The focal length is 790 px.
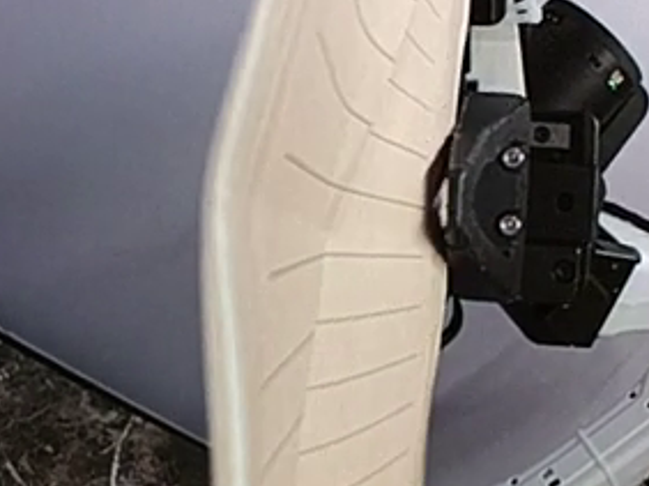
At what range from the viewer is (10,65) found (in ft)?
2.225

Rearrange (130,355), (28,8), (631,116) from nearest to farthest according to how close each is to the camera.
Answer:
(631,116) → (28,8) → (130,355)

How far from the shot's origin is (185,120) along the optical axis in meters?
0.686

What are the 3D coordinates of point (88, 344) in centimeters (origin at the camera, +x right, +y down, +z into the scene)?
(-23.7, 10.2, 76.8)

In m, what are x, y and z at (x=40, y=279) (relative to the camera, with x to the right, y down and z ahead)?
(-0.280, 0.035, 0.746)

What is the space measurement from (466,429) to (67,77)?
20.22 inches

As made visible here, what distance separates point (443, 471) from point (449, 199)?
0.648m

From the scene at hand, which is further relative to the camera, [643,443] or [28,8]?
[28,8]

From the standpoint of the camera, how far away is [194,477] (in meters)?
0.673

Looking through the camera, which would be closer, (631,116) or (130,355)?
(631,116)

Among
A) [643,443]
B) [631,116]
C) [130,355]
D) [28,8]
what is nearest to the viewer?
[631,116]

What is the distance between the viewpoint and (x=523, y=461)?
2.582 ft

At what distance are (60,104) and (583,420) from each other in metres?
0.594

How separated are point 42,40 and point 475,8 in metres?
0.521

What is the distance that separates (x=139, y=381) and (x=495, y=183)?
24.22 inches

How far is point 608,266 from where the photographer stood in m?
0.377

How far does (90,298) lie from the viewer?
2.461 feet

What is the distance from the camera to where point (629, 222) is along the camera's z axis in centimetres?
43.0

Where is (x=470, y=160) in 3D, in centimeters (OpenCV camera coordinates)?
(3.9, -2.2, 20.9)

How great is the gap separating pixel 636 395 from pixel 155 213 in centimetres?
44.3

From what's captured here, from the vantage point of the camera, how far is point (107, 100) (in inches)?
26.92

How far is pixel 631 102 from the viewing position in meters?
0.341
